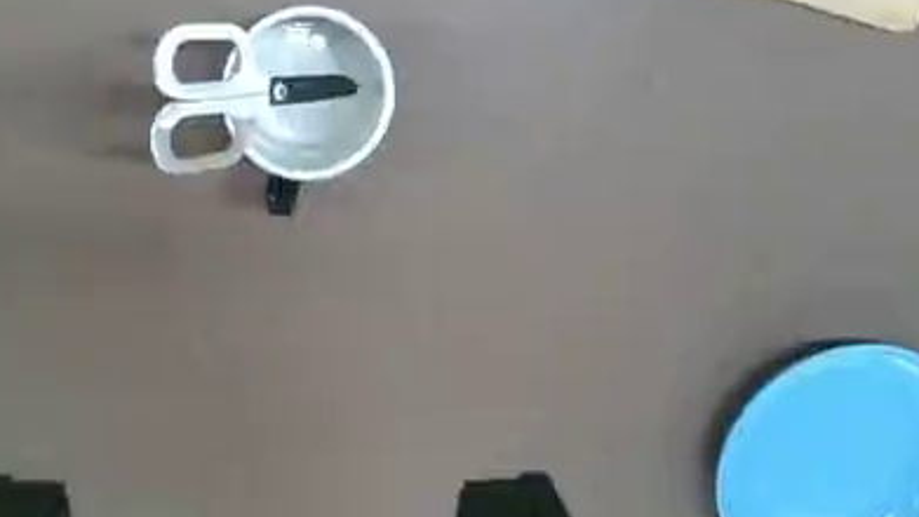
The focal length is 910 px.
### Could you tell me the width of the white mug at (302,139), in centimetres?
9.2cm

